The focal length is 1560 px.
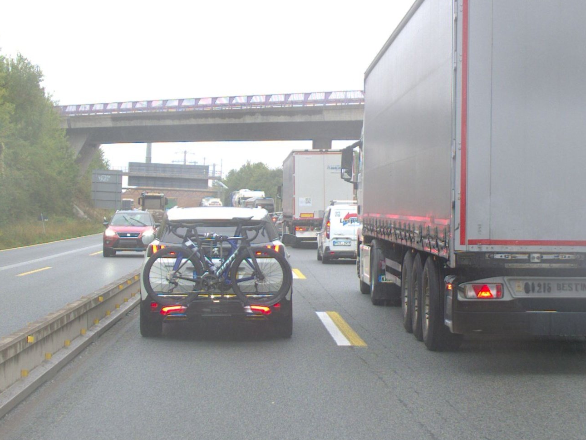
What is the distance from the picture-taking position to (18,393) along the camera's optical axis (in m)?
11.6

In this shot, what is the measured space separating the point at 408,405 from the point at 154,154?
5688 millimetres

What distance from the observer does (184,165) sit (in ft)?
56.1

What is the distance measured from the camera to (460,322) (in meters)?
14.1

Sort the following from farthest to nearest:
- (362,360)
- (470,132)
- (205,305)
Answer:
(205,305) → (362,360) → (470,132)

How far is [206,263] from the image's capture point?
674 inches

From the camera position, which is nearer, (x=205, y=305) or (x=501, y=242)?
(x=501, y=242)

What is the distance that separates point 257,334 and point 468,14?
16.9 ft

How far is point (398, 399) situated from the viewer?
41.7ft

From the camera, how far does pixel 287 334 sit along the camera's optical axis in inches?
722

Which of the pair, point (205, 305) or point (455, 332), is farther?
point (205, 305)

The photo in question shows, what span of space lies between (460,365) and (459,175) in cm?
171

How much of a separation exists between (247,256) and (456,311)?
347cm

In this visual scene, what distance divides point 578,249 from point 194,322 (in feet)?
16.0

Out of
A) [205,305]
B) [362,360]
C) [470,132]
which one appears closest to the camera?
[470,132]

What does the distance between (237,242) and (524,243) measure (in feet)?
13.5

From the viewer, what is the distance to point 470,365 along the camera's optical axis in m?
14.1

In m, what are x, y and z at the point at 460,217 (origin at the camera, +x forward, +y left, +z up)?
(14.15, -1.52, 0.02)

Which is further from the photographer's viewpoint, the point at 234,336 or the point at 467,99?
the point at 234,336

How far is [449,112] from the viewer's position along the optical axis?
46.0 ft

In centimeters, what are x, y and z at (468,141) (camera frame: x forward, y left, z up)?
(1405, -158, 70)

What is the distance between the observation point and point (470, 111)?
14.0 meters

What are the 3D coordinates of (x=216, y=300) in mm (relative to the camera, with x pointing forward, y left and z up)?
(17504, 858, -894)
